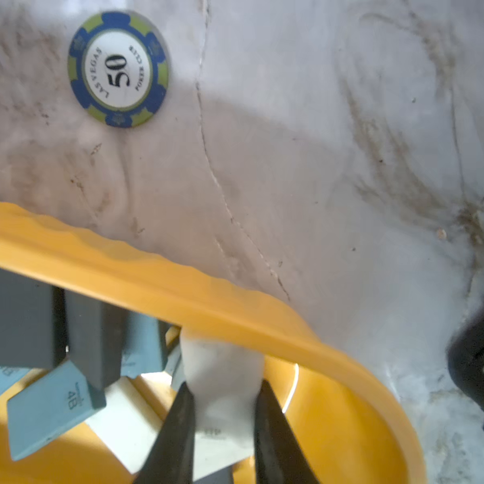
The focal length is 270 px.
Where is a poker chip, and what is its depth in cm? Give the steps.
Position in the image: (116, 61)
Endpoints: (68, 69), (168, 69)
Size in pixels = 168 - 68 = 100 px
Physical size ≈ 4.0 cm
Depth = focal length · physical size / size in pixels = 270 · 4.0 / 100 = 10.8 cm
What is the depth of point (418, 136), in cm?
11.9
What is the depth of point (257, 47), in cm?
11.1
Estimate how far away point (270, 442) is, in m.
0.068
